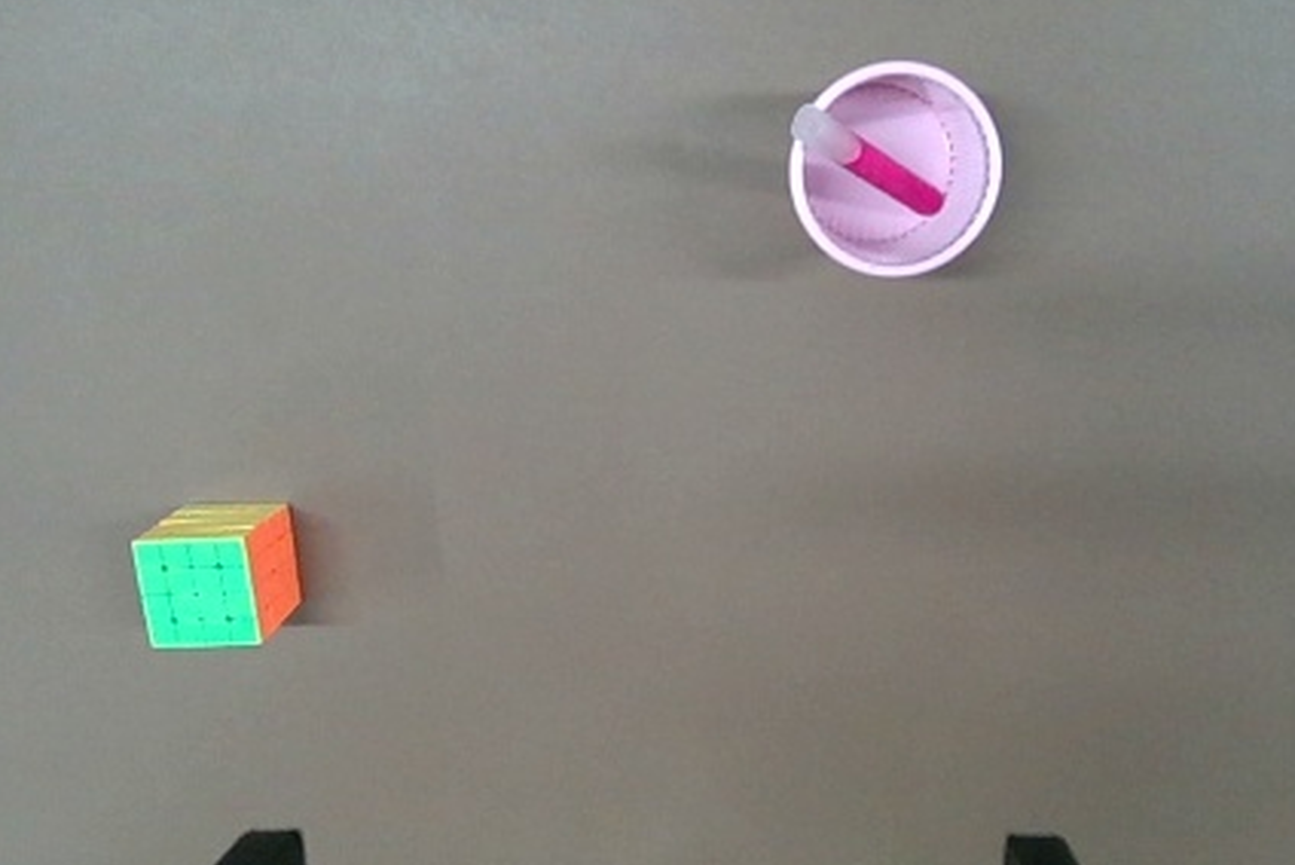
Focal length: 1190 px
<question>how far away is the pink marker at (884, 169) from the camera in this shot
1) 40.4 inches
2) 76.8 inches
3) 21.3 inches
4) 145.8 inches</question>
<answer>3) 21.3 inches</answer>
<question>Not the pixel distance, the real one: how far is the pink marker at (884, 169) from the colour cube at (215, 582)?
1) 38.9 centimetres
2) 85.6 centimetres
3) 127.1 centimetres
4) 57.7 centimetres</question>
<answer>1) 38.9 centimetres</answer>
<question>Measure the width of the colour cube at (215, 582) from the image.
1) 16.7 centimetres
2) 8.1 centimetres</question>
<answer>2) 8.1 centimetres</answer>
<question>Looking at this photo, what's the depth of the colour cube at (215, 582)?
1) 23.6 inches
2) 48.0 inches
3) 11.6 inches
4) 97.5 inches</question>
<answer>1) 23.6 inches</answer>
